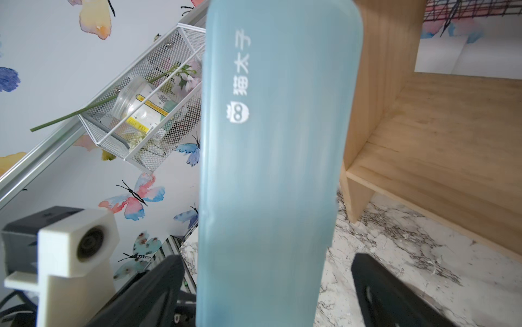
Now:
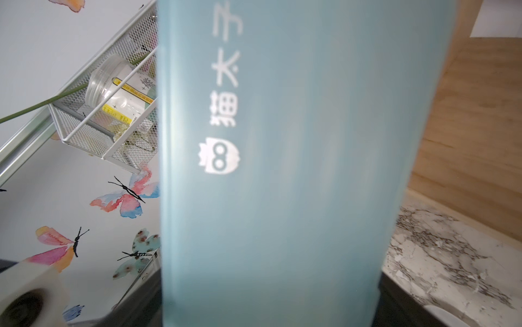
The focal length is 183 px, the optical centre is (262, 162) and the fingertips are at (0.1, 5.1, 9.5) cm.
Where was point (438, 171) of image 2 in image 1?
[387, 168]
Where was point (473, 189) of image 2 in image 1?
[410, 181]
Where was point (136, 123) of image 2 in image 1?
[153, 131]
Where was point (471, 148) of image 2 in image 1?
[410, 152]
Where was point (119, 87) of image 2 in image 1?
[143, 102]
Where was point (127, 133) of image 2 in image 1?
[145, 140]
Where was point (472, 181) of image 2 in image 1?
[410, 175]
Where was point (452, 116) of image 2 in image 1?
[399, 129]
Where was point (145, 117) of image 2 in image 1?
[161, 127]
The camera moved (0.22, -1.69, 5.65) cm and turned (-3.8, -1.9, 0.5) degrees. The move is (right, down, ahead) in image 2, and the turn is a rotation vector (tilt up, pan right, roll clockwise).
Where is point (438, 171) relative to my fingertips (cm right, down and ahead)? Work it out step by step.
Same point in image 1: (387, 168)
Lens distortion: small
Corrected for the turn = (387, 168) rotated by (3.8, 1.9, -0.5) degrees = (396, 155)
Shift in x = 396 - 438 = -42 px
Pixels from centre = 396 - 262 = 134 px
Depth = (focal length × move right - pixels from centre × move ahead) / shift = (183 × 0.22 - 134 × 5.65) / (-42) = (40.26 - 757.1) / (-42) = -716.84 / (-42) = 17.1 cm
Right of the camera = (x - centre x) × depth / focal length = (438 - 262) × 17.1 / 183 = 16.4 cm
Down from the camera = (y - centre y) × depth / focal length = (171 - 162) × 17.1 / 183 = 0.8 cm
From the fingertips = (right, down, depth) - fingertips = (16.4, 0.8, 17.1) - (0.1, 5.1, 9.5) = (16.3, -4.3, 7.6) cm
If I closed now, would that point be between the fingertips? no
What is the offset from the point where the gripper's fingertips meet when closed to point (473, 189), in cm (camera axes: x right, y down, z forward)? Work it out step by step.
Same point in image 1: (410, 181)
Lens distortion: small
Corrected for the turn = (410, 181) rotated by (3.8, 1.9, -0.5) degrees = (420, 168)
Shift in x = 420 - 473 = -53 px
Pixels from centre = 420 - 262 = 158 px
Depth = (focal length × move right - pixels from centre × move ahead) / shift = (183 × 0.22 - 158 × 5.65) / (-53) = (40.26 - 892.7) / (-53) = -852.44 / (-53) = 16.1 cm
Right of the camera ≈ 18.7 cm
Down from the camera ≈ 2.2 cm
From the fingertips = (right, down, depth) - fingertips = (18.7, 2.2, 16.1) - (0.1, 5.1, 9.5) = (18.6, -2.9, 6.6) cm
If I closed now, would that point be between the fingertips? no
